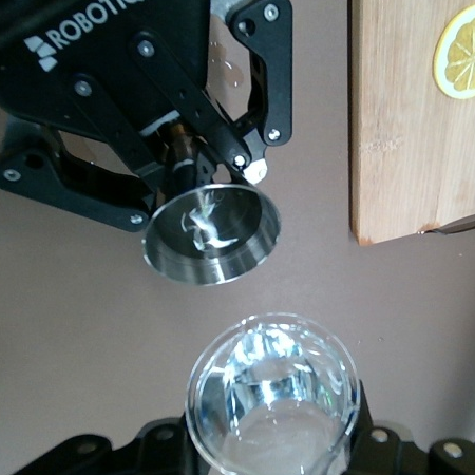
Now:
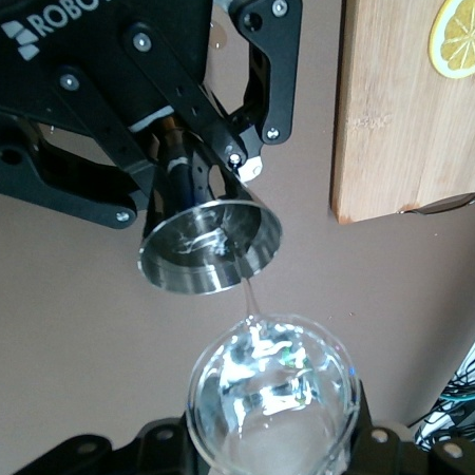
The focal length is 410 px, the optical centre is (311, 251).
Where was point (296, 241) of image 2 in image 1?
[319, 264]
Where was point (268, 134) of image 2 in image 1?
moved
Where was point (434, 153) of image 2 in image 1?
[449, 172]
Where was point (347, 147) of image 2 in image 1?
[362, 170]
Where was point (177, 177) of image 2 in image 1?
moved
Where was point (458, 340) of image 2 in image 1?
out of view
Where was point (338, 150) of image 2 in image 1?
[354, 174]
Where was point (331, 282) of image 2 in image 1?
[357, 305]
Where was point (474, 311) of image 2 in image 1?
out of view
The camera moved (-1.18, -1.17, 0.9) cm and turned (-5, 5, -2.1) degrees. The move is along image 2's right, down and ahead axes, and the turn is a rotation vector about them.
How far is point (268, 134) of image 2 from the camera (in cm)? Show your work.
Same point in image 1: it moved, so can't triangulate
Estimated depth ≈ 15.0 cm
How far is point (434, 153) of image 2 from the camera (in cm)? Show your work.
Same point in image 1: (449, 172)
Lens distortion: small
With the camera's turn undone = (449, 172) rotated by (5, -5, 2.1) degrees = (416, 141)
Disparity in x = 416 - 434 = -18 px
Pixels from centre = 416 - 311 = 105 px
Depth = (focal length * move right - pixels from centre * move ahead) / disparity = (410 * (-1.18) - 105 * 0.9) / (-18) = (-483.8 - 94.5) / (-18) = -578.3 / (-18) = 32.1 cm
